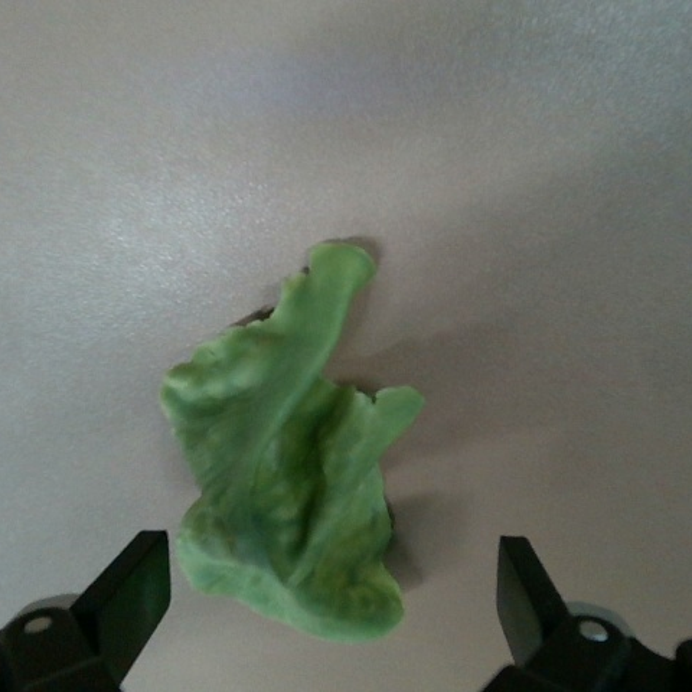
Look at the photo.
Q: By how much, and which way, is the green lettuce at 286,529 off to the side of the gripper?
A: Probably 11 mm left.
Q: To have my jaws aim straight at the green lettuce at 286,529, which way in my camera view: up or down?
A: It's up.
